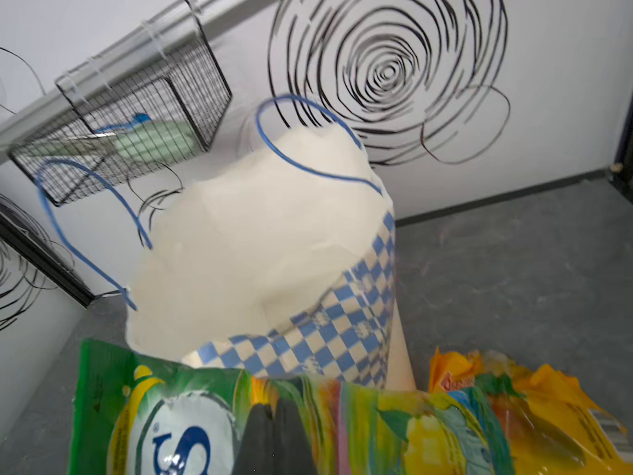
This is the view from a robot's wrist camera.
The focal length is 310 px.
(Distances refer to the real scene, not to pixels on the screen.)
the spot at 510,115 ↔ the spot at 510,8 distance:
13.8 centimetres
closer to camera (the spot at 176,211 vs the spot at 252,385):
the spot at 252,385
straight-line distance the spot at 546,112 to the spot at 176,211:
54.1 centimetres
